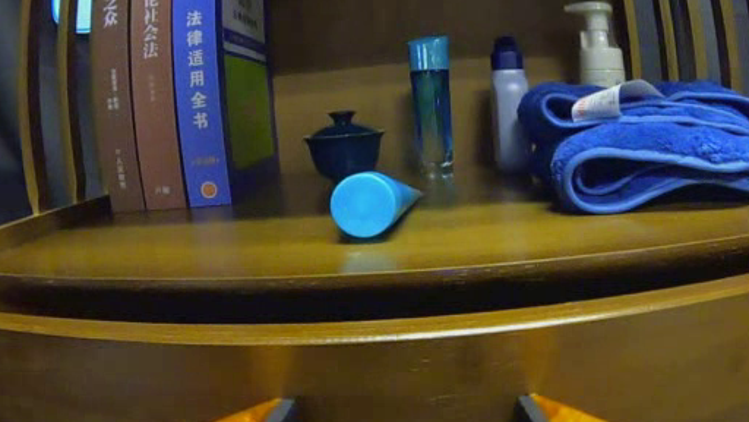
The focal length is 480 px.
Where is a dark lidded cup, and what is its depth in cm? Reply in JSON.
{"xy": [344, 145], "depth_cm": 39.3}
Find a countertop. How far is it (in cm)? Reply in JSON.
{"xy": [484, 243], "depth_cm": 20.3}
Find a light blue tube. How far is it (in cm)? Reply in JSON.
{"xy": [370, 202], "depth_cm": 21.9}
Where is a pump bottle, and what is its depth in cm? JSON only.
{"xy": [599, 44], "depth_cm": 41.1}
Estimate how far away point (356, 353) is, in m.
0.128
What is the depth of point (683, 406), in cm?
13.6
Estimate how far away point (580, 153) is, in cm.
22.7
